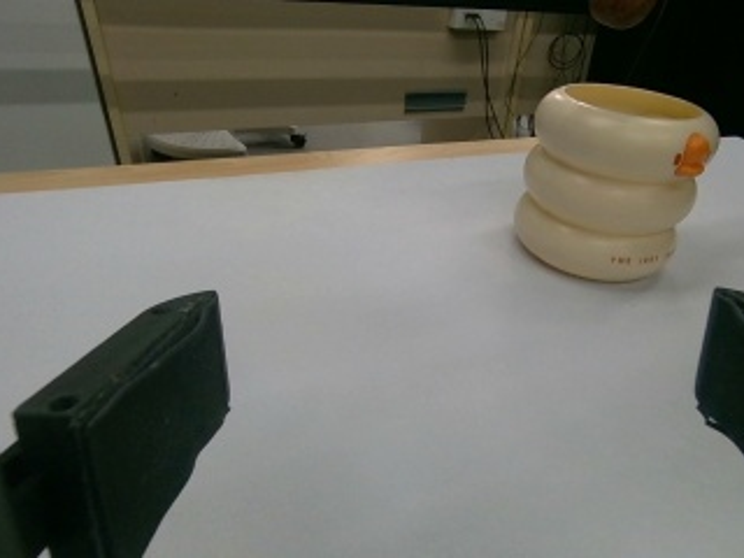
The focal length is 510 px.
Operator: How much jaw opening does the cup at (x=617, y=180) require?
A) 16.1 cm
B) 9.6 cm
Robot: B
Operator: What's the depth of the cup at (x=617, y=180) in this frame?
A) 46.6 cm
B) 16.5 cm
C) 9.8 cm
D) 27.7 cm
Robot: D
